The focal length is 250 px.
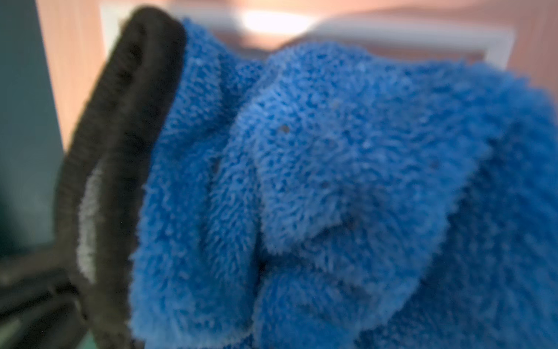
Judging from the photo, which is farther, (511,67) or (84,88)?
(84,88)

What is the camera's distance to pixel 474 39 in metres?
0.07

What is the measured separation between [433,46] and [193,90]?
73mm

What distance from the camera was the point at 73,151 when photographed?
0.07 meters

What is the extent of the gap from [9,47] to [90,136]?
0.07 m

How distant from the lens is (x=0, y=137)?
109 mm

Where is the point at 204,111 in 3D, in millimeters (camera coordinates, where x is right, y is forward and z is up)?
(-21, 70, 17)

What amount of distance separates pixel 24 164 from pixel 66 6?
0.223 feet

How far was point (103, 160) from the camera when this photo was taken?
64 mm

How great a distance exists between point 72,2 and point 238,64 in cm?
6.6

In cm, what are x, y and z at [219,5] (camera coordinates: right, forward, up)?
(-1.9, 7.8, 5.0)

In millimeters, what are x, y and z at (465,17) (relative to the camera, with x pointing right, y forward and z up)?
(55, 72, 43)

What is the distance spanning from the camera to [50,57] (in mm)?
95

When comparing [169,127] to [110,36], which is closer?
[169,127]

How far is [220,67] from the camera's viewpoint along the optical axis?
73mm

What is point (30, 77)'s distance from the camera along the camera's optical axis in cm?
9.9

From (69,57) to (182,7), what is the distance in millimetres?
50

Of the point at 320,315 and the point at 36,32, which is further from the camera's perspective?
the point at 36,32

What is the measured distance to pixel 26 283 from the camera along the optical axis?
7.7 cm

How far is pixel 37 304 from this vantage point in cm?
7.8
